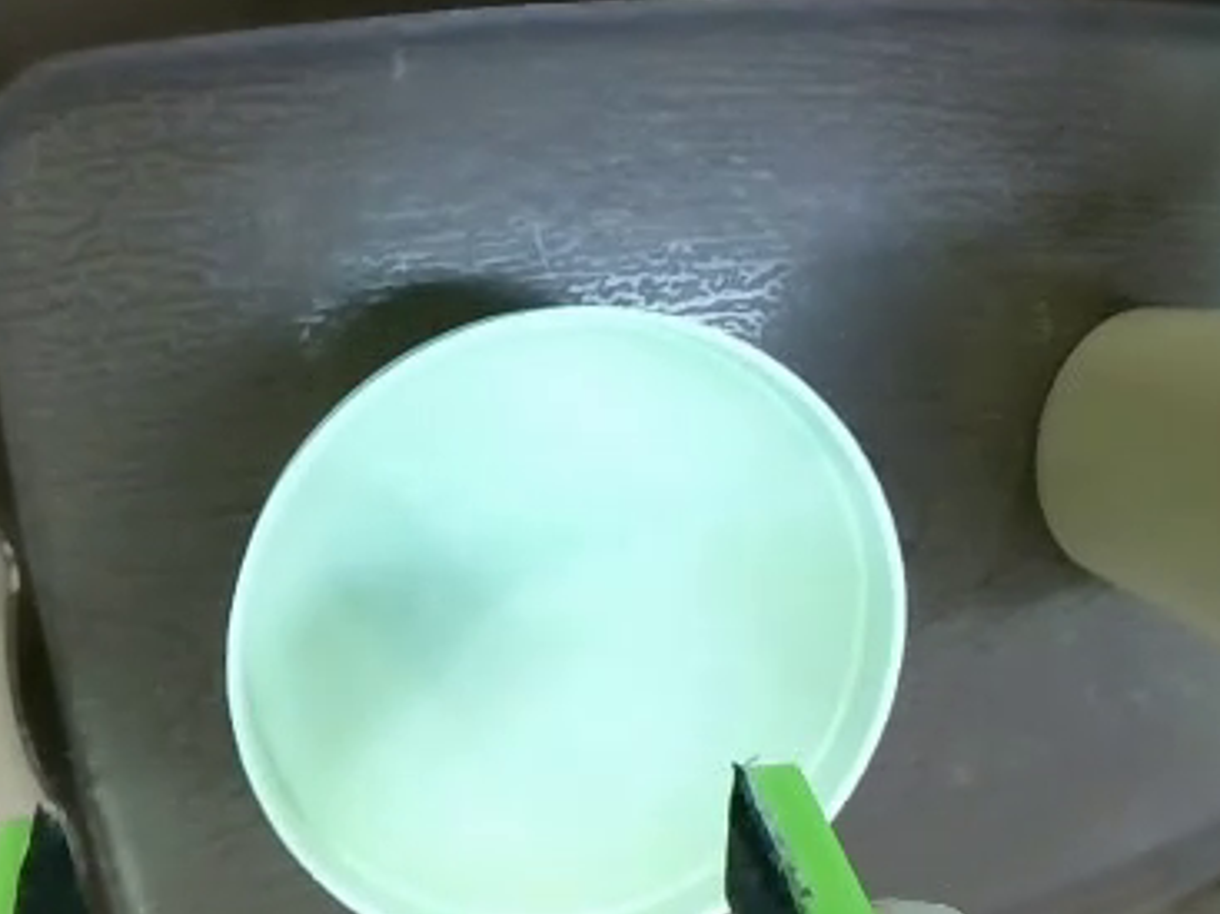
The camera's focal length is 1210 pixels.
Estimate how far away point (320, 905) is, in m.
0.249
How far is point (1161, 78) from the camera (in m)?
0.260
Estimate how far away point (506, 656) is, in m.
0.237
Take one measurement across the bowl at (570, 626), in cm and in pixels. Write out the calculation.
True span ≈ 11.4 cm
Opposite edges: (300, 865), (819, 404)
Span in pixels = √((819 − 300)² + (865 − 404)²) = 694 px
